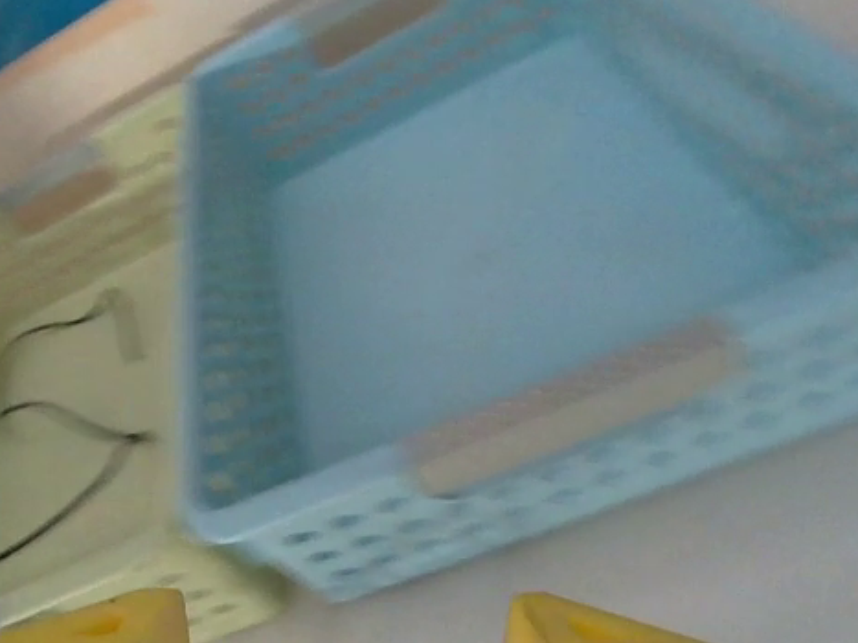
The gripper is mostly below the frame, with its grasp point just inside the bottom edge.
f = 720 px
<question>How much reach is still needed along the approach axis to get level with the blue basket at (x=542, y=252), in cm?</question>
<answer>About 22.6 centimetres.</answer>
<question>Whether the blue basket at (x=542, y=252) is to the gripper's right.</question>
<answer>yes</answer>
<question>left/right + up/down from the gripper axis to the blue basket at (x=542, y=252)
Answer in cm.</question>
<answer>Right: 8.4 centimetres, down: 2.1 centimetres.</answer>
